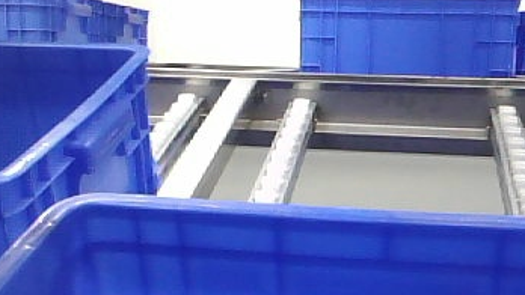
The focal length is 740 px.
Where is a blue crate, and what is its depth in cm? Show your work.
Position in the image: (352, 35)
Edges: (301, 34), (514, 38)
Apparent span = sqrt((514 - 301)^2 + (38 - 34)^2) = 213 px
Physical span: about 41.3 cm
Distance from the camera = focal length * physical span / apparent span = 740 * 41.3 / 213 = 143.5 cm
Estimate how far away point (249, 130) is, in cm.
110.6
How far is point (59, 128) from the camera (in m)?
0.589
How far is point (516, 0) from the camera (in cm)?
141.7
